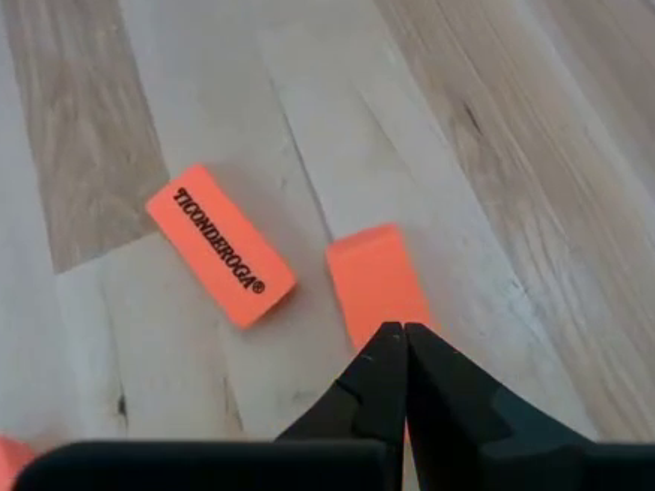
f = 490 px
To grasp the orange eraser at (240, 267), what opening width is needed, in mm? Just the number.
21
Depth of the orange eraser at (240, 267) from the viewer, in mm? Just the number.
138
